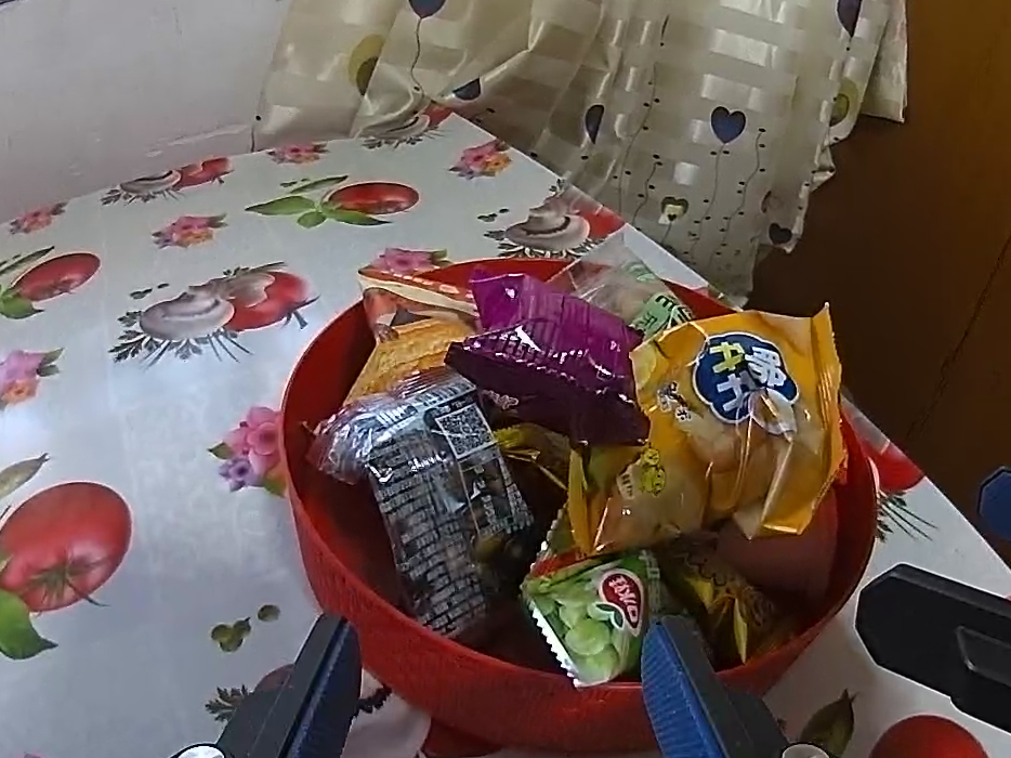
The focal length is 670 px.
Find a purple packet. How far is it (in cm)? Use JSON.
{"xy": [555, 366], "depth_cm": 17.8}
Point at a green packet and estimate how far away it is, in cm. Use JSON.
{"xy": [599, 615], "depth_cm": 16.7}
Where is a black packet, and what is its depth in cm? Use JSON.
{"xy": [436, 496], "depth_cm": 18.5}
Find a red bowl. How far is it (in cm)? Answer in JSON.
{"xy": [393, 658], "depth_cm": 18.1}
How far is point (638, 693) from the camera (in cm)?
15.4
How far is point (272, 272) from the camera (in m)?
0.382
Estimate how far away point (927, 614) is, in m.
0.089
